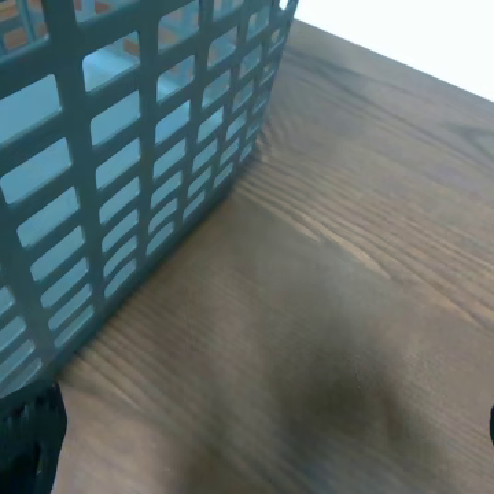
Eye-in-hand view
Prompt: How should I move — left/right, up/down — so the gripper aims at the basket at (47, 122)? In m, please. Leave out the unit. Positive means right and up.
Response: (-0.067, +0.048)

Prompt: Looking at this photo, what's the depth of the basket? In m, please. Leave out the unit.
Response: 0.132

